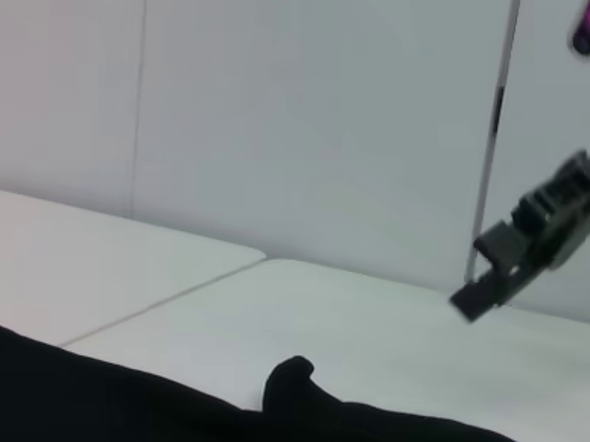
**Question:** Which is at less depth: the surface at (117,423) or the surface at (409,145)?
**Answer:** The surface at (117,423).

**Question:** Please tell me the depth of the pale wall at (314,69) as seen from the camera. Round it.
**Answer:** 90cm.

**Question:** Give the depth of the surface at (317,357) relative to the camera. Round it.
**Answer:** 67cm.

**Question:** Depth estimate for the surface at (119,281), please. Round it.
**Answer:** 79cm.

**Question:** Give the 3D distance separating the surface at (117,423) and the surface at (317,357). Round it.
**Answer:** 19cm.

